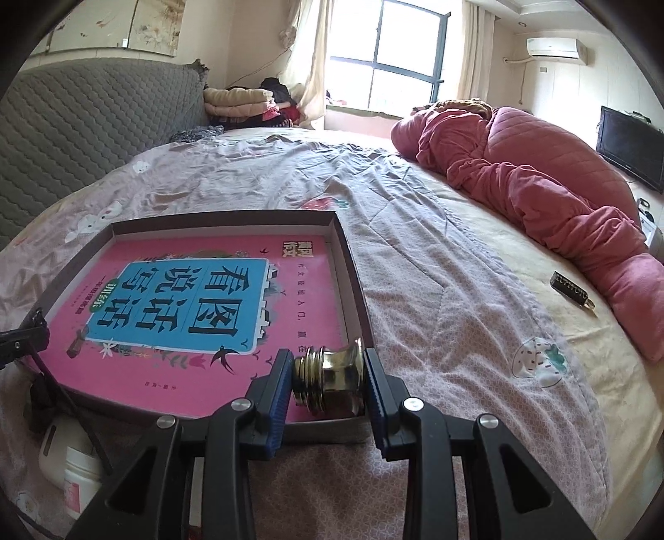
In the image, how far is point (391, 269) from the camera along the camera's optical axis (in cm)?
25.5

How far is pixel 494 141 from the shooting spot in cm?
59.4

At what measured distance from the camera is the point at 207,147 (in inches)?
27.38

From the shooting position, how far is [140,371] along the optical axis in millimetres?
130

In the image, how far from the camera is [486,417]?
2.49 inches

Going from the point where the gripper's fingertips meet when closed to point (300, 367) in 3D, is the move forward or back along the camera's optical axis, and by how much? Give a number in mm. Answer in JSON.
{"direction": "back", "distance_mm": 21}

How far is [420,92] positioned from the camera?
2.513m

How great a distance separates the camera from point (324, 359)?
0.108m

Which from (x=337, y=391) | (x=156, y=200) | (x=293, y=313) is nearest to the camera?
(x=337, y=391)

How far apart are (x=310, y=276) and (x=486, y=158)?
2.449ft

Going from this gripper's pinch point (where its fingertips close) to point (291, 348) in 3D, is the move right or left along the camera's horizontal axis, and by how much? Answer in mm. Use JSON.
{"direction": "left", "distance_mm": 26}

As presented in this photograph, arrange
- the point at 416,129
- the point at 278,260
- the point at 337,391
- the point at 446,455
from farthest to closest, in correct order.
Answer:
the point at 416,129 → the point at 278,260 → the point at 337,391 → the point at 446,455

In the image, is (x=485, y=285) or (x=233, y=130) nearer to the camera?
(x=485, y=285)

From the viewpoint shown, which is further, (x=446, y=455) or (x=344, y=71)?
(x=344, y=71)

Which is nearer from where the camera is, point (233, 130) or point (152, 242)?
point (152, 242)

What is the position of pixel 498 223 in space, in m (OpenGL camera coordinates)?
(0.384, 0.153, -0.473)

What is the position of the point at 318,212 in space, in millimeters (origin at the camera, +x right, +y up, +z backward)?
(-13, 87, -277)

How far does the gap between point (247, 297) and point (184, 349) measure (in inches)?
2.64

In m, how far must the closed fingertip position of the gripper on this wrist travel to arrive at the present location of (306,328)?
0.053

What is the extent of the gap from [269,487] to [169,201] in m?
0.467

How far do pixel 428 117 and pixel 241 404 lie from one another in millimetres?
1088

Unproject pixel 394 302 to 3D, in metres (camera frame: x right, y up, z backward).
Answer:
(0.056, -0.010, -0.215)

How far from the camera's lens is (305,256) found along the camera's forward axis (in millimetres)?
252

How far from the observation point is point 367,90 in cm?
254.9

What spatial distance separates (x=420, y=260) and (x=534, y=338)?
15.7 cm

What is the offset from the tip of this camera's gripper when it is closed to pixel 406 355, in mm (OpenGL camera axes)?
(53, -9, -39)

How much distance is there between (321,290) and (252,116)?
183.8cm
